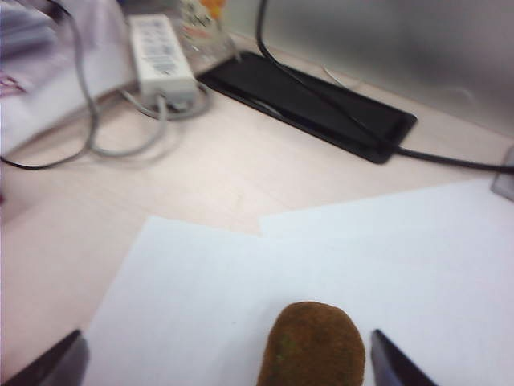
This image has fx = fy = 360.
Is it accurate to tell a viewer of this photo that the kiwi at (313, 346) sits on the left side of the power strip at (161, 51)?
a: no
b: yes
a
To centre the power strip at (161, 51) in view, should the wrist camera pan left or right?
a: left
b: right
a
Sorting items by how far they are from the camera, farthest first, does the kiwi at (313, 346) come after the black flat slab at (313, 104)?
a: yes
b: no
a
